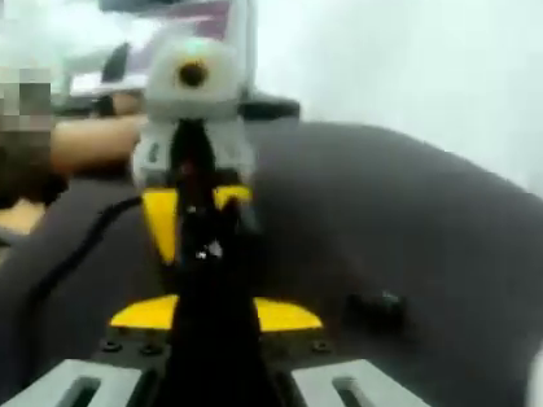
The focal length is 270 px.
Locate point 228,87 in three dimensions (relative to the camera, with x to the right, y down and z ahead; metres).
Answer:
(-0.032, -0.092, 0.203)

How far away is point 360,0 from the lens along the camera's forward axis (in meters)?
0.71

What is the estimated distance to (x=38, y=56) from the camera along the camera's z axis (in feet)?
5.45

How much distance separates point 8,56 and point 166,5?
2.48 metres

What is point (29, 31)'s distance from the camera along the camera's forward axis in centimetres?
150.5

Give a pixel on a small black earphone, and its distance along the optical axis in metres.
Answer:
(376,310), 0.141 metres

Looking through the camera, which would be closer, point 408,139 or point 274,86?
point 408,139

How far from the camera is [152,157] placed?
0.19 m

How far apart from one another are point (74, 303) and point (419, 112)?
77.3 cm

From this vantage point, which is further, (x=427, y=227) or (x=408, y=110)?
(x=408, y=110)

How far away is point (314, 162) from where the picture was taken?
1.285 feet

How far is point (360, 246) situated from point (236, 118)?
150 millimetres

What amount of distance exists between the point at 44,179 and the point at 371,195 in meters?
0.41

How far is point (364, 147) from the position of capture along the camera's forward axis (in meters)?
0.51

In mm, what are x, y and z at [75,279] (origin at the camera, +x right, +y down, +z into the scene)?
(-120, 53, 138)

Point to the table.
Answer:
(450, 250)

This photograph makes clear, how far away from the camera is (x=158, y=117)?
0.21 meters

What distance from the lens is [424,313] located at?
0.449 feet

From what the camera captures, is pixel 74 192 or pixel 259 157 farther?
pixel 259 157
